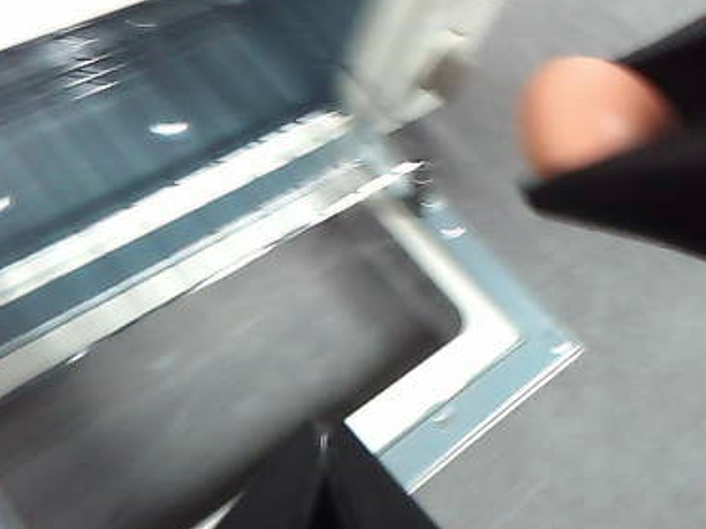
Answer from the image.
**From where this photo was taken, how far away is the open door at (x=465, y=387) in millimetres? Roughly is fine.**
The open door at (x=465, y=387) sits about 403 millimeters away.

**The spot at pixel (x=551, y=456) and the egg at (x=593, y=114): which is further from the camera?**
Probably the spot at pixel (x=551, y=456).

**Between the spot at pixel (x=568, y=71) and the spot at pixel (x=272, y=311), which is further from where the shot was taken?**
Farther: the spot at pixel (x=272, y=311)

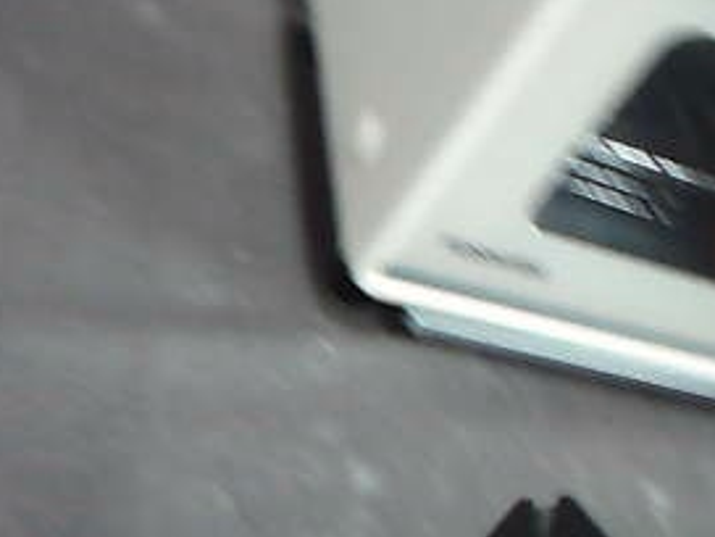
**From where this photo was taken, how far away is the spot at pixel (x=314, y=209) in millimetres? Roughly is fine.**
The spot at pixel (x=314, y=209) sits about 461 millimeters away.

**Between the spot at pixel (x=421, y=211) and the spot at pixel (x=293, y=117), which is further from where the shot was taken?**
Farther: the spot at pixel (x=293, y=117)

